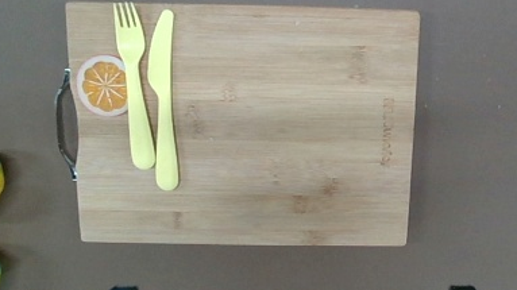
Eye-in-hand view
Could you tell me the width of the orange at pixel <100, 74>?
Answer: 1.8 inches
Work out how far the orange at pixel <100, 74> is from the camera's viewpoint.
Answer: 19.2 inches
